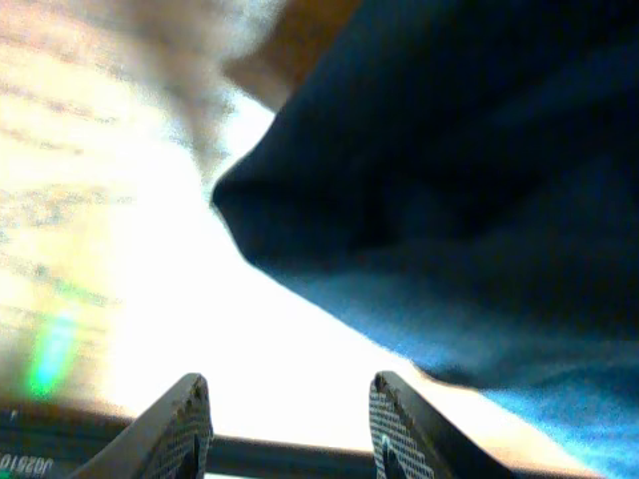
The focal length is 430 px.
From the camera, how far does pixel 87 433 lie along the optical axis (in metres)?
0.227

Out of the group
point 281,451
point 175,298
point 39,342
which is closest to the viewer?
point 175,298

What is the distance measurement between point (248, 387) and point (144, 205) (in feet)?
0.353

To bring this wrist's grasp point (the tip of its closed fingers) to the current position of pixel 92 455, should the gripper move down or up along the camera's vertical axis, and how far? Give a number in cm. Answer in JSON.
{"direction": "down", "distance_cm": 8.3}

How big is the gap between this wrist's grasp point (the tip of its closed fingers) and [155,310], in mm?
49

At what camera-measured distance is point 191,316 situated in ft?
0.403

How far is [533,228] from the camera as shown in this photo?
0.264 ft

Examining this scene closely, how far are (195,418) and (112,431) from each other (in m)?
0.184

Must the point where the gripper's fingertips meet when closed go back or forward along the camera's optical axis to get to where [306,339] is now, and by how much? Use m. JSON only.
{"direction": "forward", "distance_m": 0.039}

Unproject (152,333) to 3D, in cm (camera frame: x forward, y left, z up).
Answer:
(13.4, 5.3, -3.0)

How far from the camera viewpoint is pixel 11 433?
217 millimetres

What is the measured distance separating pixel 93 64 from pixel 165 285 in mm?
62

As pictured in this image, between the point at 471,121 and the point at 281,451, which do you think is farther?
the point at 281,451

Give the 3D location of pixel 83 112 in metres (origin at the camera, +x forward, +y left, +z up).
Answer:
(0.068, 0.039, 0.021)

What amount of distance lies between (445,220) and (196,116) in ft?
0.156

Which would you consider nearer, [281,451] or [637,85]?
[637,85]

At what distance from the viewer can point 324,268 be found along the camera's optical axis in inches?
3.43

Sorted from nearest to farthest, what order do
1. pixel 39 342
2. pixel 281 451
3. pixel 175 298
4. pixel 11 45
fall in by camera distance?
pixel 11 45 → pixel 175 298 → pixel 39 342 → pixel 281 451

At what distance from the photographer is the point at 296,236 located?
0.084m

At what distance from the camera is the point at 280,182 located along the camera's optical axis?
0.077 meters

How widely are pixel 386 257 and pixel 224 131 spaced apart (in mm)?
39

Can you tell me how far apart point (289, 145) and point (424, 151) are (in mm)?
22

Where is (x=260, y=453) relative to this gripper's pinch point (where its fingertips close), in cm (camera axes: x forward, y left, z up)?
(14.7, 2.6, -8.7)

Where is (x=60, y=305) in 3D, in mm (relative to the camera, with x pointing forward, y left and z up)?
(121, 76, -19)

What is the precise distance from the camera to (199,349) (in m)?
0.142

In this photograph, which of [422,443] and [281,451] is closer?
[422,443]

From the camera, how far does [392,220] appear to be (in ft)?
0.269
